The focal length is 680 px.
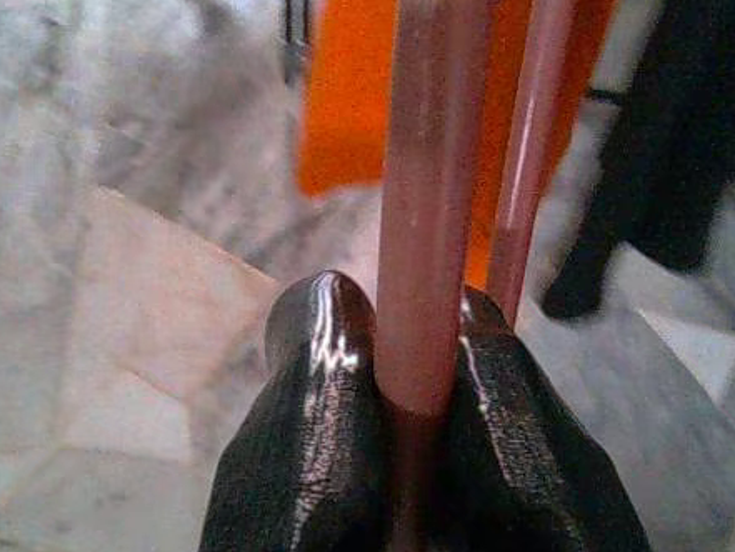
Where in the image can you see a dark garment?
(714,107)

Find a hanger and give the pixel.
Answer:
(425,189)

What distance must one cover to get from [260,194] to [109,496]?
1.475 ft

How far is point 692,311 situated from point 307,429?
0.947 meters

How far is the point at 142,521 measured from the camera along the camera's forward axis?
0.757 metres

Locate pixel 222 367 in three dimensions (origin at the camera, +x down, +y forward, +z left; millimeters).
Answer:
(115, 842, 182)

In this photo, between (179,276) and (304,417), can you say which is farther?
(179,276)

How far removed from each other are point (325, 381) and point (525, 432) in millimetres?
19

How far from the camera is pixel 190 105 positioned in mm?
1067

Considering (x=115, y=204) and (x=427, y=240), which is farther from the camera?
(x=115, y=204)

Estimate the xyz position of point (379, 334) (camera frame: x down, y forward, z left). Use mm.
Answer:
(6, 69, -1)

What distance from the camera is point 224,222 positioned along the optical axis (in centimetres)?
95.0

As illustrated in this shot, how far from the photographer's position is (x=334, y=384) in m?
0.067

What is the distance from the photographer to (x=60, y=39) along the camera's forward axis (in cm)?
115.3

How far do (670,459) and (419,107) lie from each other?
0.861 meters

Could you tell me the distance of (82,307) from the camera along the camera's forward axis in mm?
883

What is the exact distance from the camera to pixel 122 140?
103.0 cm

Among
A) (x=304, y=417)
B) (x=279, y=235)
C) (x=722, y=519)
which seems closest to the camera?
(x=304, y=417)

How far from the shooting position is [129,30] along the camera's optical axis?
3.810ft
